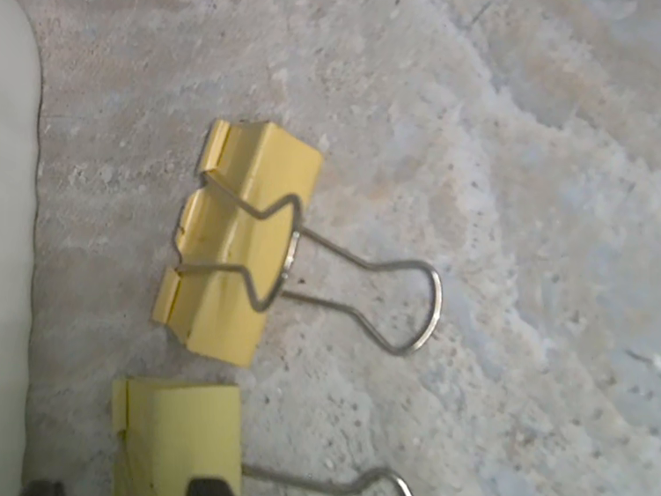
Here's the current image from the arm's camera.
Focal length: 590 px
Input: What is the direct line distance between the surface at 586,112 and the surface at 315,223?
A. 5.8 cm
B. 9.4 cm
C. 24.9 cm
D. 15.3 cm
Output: A. 5.8 cm
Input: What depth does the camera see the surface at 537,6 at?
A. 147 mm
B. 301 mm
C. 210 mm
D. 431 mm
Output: A. 147 mm
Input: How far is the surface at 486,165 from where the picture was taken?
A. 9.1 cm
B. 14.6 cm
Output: B. 14.6 cm
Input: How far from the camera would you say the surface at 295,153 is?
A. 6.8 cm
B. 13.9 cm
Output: B. 13.9 cm
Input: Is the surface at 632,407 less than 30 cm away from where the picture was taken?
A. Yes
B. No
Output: A. Yes
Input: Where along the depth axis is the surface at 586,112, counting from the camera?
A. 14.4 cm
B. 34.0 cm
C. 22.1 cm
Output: A. 14.4 cm
